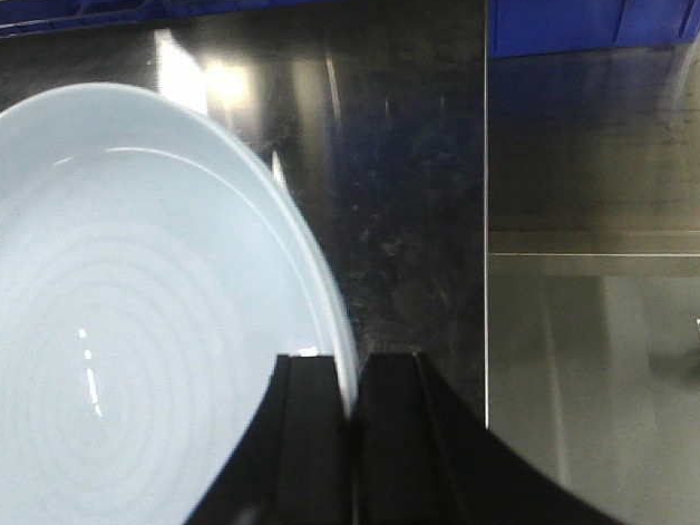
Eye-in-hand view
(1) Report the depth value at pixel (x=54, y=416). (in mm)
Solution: approximately 173 millimeters
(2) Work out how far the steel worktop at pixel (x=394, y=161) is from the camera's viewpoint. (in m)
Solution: approximately 0.361 meters
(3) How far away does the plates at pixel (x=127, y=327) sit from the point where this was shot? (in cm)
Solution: approximately 17.1 centimeters
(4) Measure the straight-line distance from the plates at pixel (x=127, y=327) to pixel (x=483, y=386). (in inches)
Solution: approximately 6.7 inches
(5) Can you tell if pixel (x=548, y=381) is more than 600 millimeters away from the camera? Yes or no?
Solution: yes
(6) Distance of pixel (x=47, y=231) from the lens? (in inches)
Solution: approximately 6.9 inches
